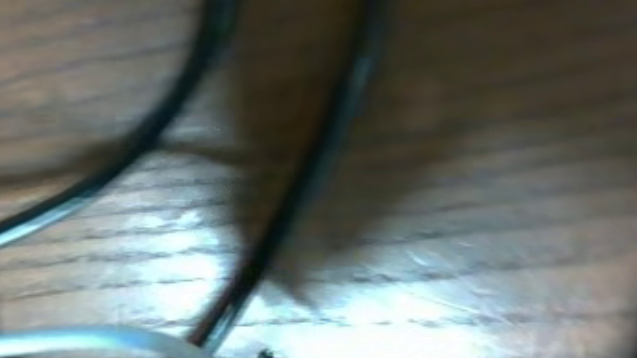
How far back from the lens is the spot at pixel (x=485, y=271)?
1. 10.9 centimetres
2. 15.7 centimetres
1
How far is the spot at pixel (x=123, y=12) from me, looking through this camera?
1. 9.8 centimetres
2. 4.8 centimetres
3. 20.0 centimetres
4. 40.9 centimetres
1
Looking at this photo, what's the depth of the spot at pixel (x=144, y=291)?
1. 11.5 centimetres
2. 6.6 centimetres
1
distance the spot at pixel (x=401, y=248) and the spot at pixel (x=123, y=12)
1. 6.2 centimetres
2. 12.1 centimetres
1
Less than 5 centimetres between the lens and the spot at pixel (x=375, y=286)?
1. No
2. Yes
1
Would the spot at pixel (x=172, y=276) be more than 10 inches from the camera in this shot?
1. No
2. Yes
1
